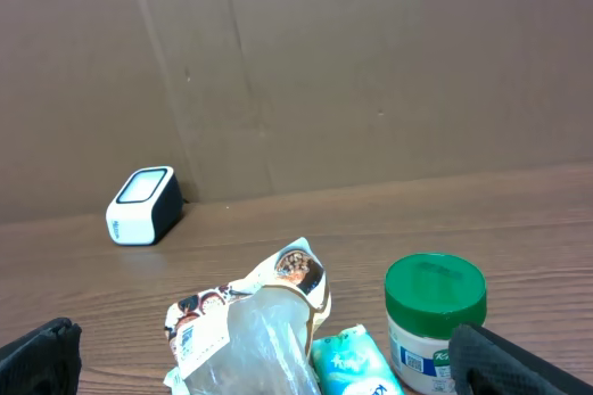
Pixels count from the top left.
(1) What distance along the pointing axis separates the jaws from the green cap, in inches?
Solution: 5.3in.
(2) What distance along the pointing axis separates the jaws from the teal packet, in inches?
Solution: 4.3in.
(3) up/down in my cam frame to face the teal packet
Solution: Down.
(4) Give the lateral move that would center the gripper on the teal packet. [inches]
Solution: 2.3in to the right.
